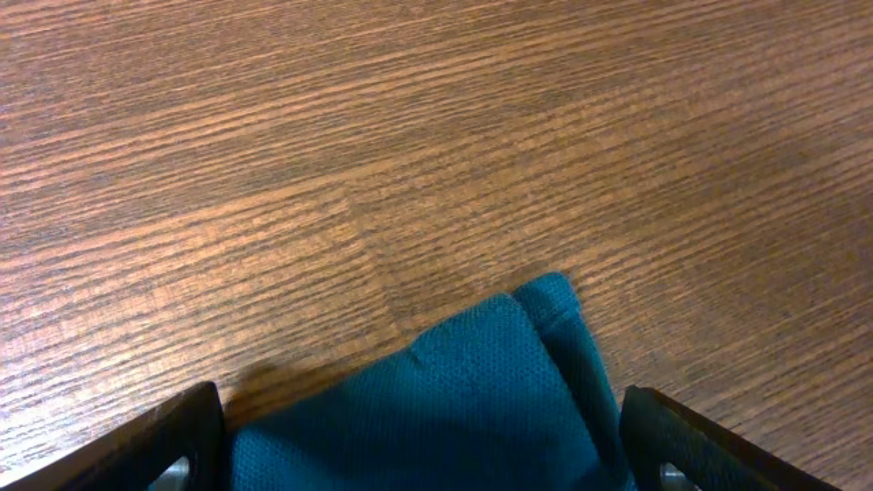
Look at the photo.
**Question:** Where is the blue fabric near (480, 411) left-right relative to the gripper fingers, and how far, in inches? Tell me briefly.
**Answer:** Around 0.4 in right.

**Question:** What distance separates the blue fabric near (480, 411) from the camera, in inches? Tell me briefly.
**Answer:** Depth: 4.1 in.

